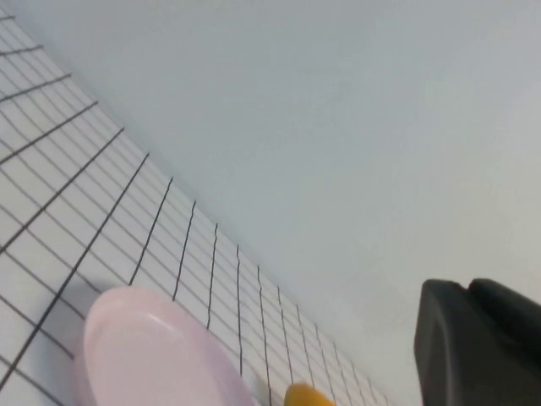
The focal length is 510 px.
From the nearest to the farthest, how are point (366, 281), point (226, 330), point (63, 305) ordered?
point (63, 305) → point (226, 330) → point (366, 281)

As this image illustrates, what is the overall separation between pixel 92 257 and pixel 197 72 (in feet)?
1.196

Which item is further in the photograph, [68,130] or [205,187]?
[205,187]

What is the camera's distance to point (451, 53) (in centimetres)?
69.7

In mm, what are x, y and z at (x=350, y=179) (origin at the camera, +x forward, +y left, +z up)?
(757, -123, 45)

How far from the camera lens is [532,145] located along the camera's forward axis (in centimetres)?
73.3

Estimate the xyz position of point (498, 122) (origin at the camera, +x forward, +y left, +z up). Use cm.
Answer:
(72.5, -32.5, 12.4)

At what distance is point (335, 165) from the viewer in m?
0.750

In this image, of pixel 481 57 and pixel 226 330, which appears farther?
pixel 481 57

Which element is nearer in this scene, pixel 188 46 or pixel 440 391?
pixel 440 391

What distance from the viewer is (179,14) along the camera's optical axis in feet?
2.270

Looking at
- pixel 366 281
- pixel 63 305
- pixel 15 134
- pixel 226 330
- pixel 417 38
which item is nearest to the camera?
pixel 63 305

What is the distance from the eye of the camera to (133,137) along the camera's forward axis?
0.743 meters

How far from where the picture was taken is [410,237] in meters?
0.784

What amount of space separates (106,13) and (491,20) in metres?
0.515

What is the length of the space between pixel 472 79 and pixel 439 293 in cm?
68.1

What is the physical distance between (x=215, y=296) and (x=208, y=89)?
30.2cm

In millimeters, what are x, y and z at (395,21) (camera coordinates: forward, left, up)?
(687, -171, 252)

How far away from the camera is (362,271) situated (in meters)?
0.804

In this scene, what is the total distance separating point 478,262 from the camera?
2.610 feet

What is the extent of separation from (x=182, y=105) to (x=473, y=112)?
411mm

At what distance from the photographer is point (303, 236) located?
787 millimetres

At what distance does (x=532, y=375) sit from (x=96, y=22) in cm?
73.5
